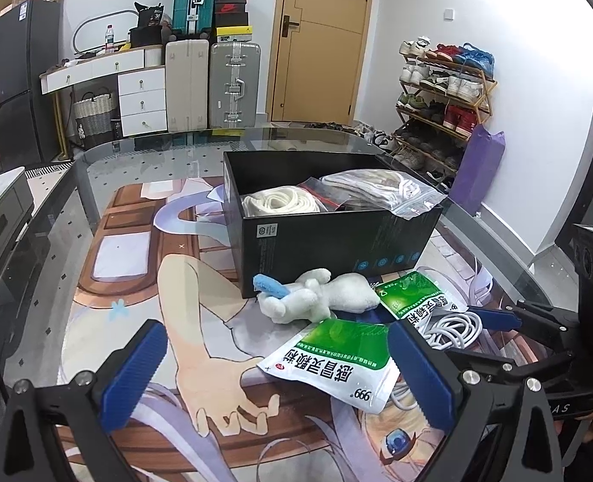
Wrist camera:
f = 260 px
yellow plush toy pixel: No yellow plush toy visible.
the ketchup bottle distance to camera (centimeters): Not in view.
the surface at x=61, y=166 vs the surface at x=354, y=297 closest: surface at x=354, y=297
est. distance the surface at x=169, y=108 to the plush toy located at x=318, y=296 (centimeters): 188
